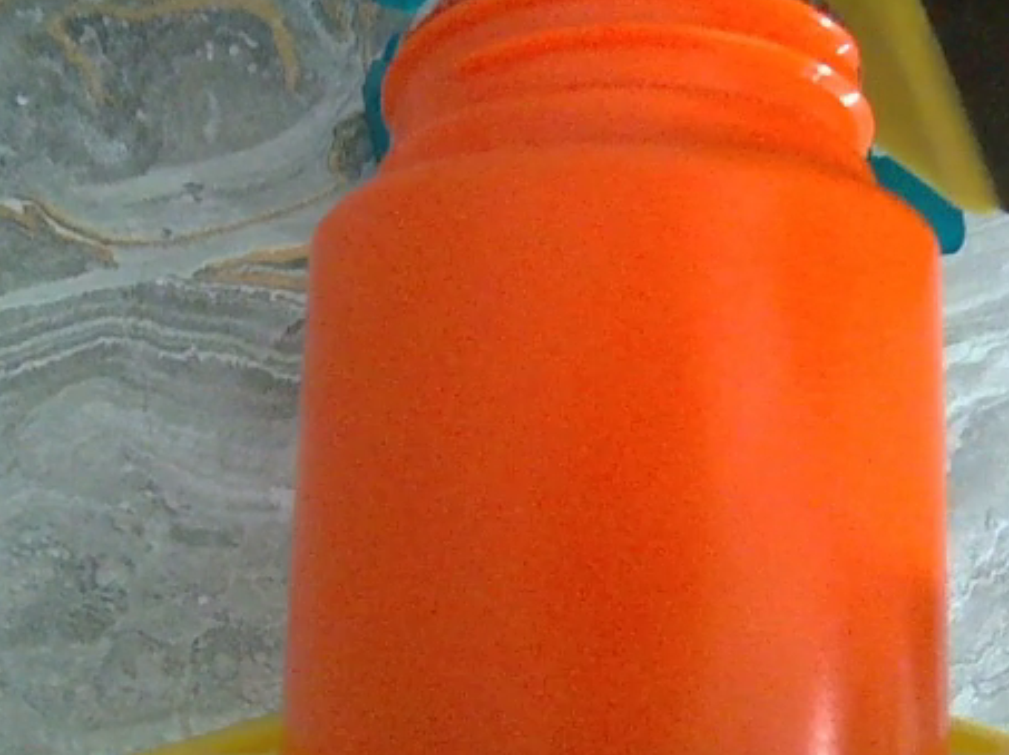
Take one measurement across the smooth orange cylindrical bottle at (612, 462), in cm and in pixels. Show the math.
Real span ≈ 4.8 cm
Edges: (301, 462), (941, 462)
Apparent span = 941 − 301 = 640 px
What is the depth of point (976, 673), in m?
0.169
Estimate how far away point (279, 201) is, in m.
0.121
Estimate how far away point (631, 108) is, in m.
0.061
